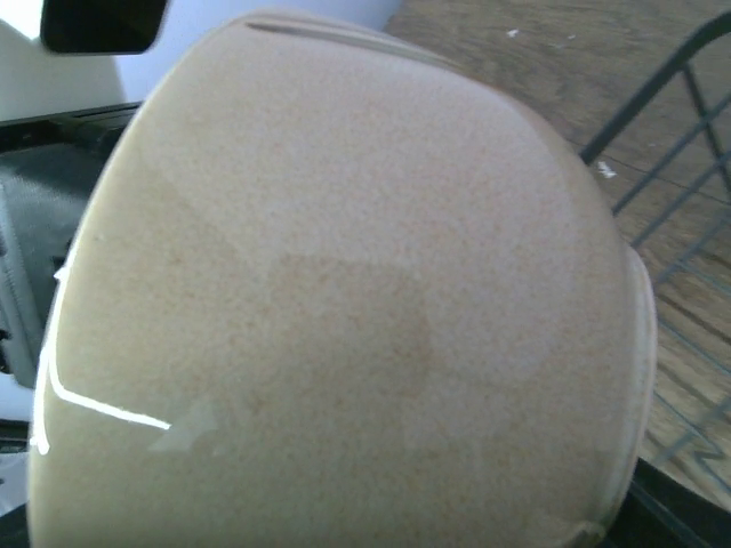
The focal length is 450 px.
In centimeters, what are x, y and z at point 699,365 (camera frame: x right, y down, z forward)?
(17.2, 4.7, 22.5)

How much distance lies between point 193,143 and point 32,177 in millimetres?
54

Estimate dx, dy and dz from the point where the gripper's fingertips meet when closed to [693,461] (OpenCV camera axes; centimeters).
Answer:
(15.9, 5.7, 11.9)

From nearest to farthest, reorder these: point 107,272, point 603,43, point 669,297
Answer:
1. point 107,272
2. point 669,297
3. point 603,43

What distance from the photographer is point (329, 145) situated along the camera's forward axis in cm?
6.2

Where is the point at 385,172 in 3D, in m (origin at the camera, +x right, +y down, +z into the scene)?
(0.003, -0.014, 0.062)

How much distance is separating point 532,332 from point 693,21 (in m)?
0.35

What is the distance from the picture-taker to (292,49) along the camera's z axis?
0.219 feet

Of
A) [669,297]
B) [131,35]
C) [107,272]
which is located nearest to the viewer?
[107,272]

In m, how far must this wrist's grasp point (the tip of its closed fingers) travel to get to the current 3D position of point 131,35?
0.13

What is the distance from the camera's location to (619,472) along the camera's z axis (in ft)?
0.21

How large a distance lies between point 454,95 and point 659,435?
237mm

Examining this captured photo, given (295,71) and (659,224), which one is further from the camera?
(659,224)

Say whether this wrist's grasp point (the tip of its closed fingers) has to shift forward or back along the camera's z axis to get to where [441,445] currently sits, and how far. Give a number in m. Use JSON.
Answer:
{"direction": "back", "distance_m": 0.037}

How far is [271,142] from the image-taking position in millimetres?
61

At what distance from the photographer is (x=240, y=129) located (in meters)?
0.06

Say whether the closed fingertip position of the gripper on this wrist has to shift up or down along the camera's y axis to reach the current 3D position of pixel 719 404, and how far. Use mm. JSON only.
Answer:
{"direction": "down", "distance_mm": 29}

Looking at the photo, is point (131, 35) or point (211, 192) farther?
point (131, 35)

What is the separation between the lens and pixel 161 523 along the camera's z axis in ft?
0.18

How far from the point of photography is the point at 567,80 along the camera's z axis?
13.46 inches

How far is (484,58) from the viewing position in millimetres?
414

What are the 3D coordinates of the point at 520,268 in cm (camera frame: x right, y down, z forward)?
(2.2, -0.1, 6.3)

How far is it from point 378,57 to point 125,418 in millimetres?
63

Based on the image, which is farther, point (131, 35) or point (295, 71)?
point (131, 35)

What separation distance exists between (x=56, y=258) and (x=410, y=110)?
0.294ft

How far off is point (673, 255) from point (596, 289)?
0.765ft

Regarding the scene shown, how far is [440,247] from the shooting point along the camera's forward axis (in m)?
0.06
